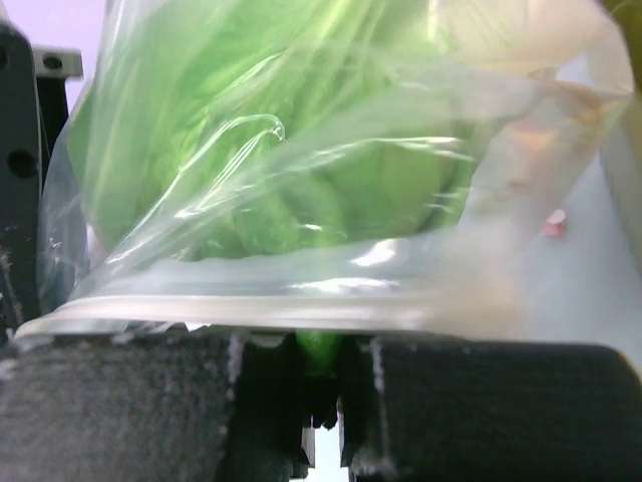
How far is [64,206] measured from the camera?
142 millimetres

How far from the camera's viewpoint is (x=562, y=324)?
0.309 metres

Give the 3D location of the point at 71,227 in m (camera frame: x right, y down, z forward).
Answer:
(-0.092, -0.002, 0.142)

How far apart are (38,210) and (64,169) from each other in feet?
0.064

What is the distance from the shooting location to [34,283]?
0.130 metres

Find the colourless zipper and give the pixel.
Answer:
[252, 306]

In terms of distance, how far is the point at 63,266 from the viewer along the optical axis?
0.136m

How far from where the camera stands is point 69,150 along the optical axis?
15.1cm

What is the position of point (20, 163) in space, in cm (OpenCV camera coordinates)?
(-10.8, -2.5, 13.8)

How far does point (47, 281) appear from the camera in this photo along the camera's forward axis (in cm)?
13.2

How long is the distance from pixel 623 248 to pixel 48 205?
1.276 feet

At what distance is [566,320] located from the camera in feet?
1.017

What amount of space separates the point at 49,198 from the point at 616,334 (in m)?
0.358

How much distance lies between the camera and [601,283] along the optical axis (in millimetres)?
316
